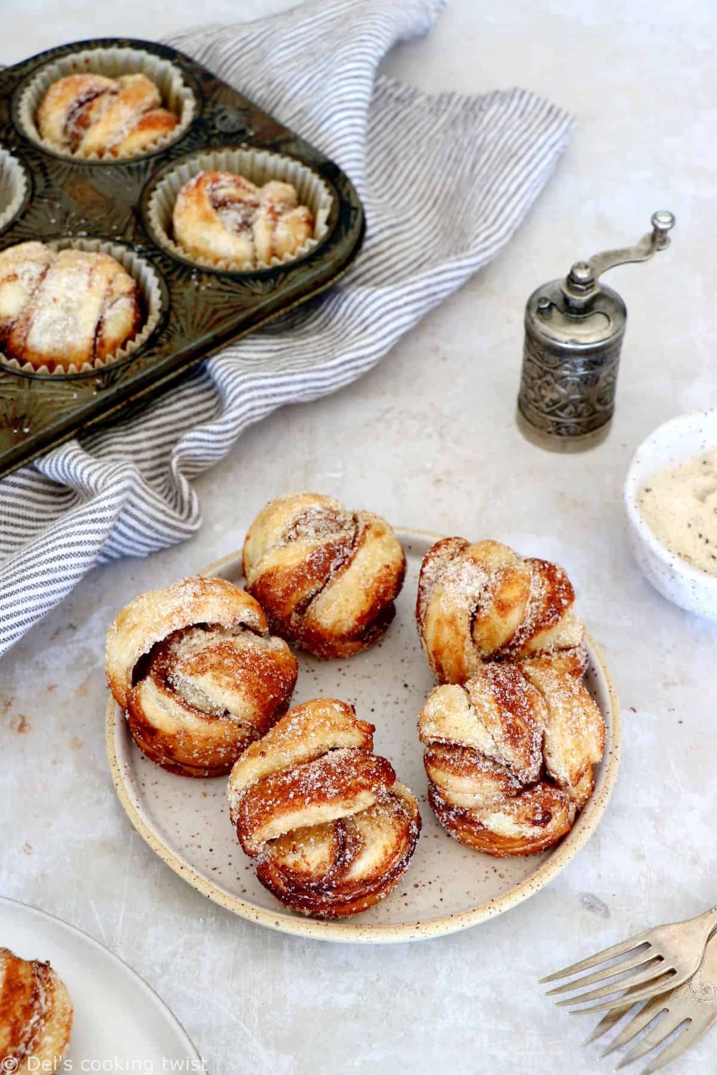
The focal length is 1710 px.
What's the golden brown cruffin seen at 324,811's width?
2.9 inches
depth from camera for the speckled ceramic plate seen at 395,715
27.2 inches
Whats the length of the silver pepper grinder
4.7 inches
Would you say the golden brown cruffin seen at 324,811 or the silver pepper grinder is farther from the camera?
the silver pepper grinder
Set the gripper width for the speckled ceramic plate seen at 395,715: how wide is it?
7.3 inches
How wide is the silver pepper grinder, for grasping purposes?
1.7 inches
